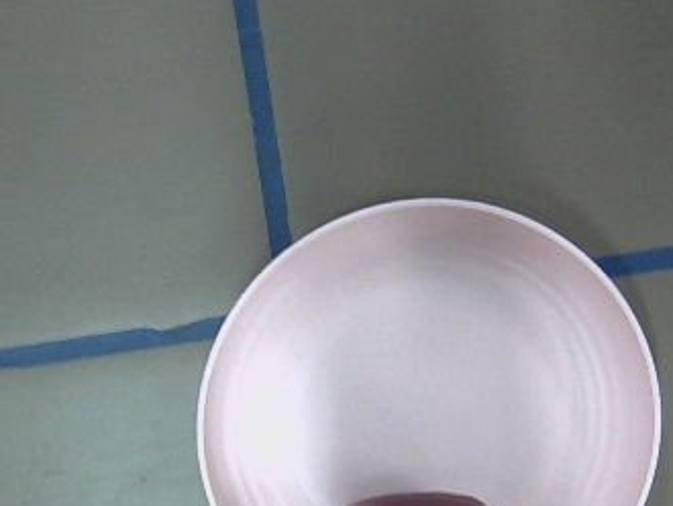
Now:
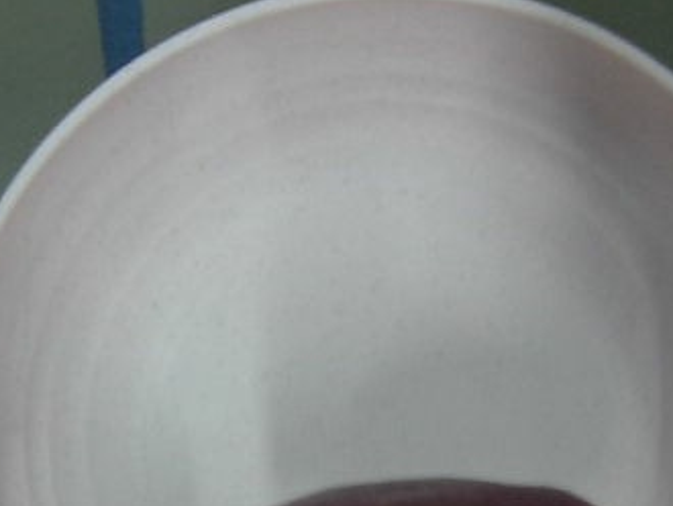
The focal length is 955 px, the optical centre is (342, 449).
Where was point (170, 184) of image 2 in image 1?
[306, 296]
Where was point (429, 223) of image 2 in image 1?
[439, 307]
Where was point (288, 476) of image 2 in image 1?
[370, 444]
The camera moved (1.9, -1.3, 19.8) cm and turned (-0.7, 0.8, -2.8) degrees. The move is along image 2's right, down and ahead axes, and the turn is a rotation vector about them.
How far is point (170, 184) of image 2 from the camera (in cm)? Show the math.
In image 1: (306, 296)
Lens distortion: small
Without the rotation = (306, 296) rotated by (0.7, -0.8, 2.8) degrees = (300, 282)
Shift in x = 300 - 170 = 130 px
Pixels from centre = 300 - 342 = -42 px
Depth = (focal length * move right - pixels from centre * move ahead) / shift = (955 * 1.9 - (-42) * 19.8) / 130 = (1814.5 - (-831.6)) / 130 = 2646.1 / 130 = 20.4 cm
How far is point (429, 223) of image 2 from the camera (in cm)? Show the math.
In image 1: (439, 307)
Lens distortion: small
Without the rotation = (439, 307) rotated by (0.7, -0.8, 2.8) degrees = (433, 300)
Shift in y = 300 - 223 = 77 px
Pixels from centre = 300 - 449 = -149 px
Depth = (focal length * move down - pixels from centre * move ahead) / shift = (955 * (-1.3) - (-149) * 19.8) / 77 = (-1241.5 - (-2950.2)) / 77 = 1708.7 / 77 = 22.2 cm
